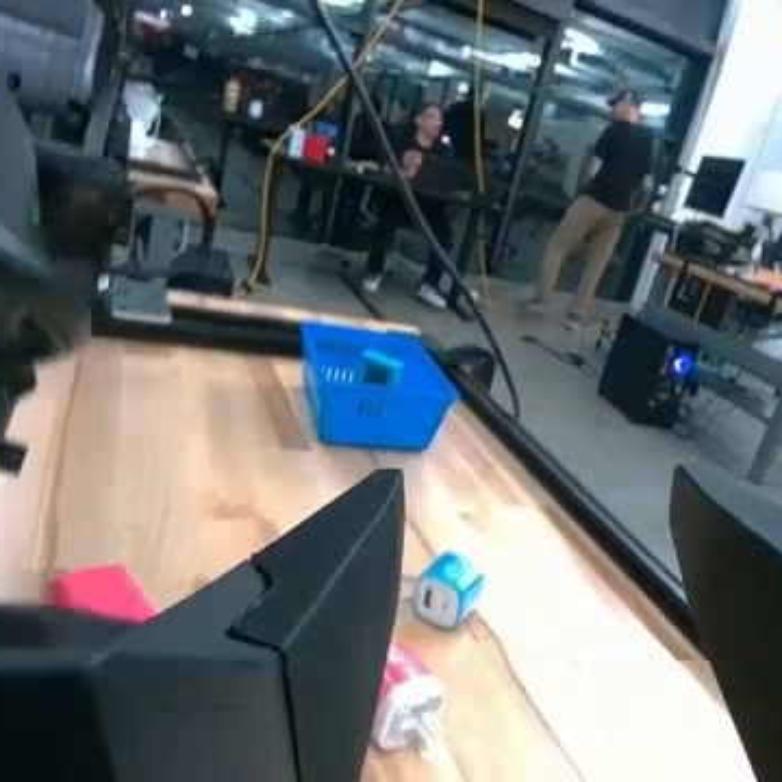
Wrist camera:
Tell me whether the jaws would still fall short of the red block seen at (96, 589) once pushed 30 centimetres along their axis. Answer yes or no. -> No.
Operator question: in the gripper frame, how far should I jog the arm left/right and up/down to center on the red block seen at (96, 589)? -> To center the red block seen at (96, 589) on the tool axis, the gripper moves 17.6 centimetres to the left and 13.0 centimetres down.
